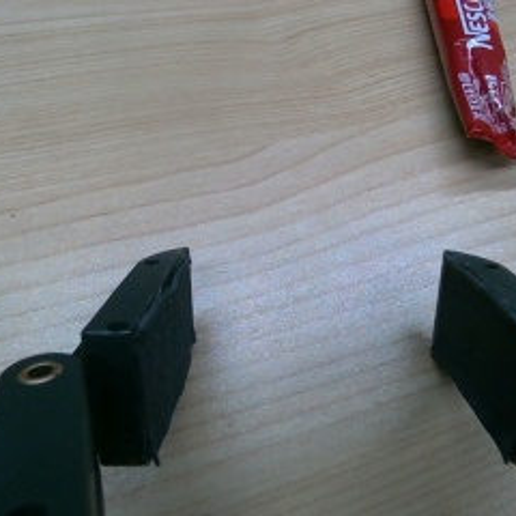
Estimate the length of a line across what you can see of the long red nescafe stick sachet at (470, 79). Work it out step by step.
Real size ≈ 1.7 cm
Opposite edges: (450, 89), (505, 65)
Size in pixels = √((505 − 450)² + (89 − 65)²) = 60 px
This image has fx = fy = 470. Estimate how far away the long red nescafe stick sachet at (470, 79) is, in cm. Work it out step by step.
Depth = focal length × real size / size in pixels = 470 × 1.7 / 60 = 13.3 cm
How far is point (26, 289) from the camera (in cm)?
11.7
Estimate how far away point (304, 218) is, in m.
0.129
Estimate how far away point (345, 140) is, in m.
0.143
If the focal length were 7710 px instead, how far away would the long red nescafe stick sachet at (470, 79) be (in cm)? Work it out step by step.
Depth = focal length × real size / size in pixels = 7710 × 1.7 / 60 = 218.4 cm
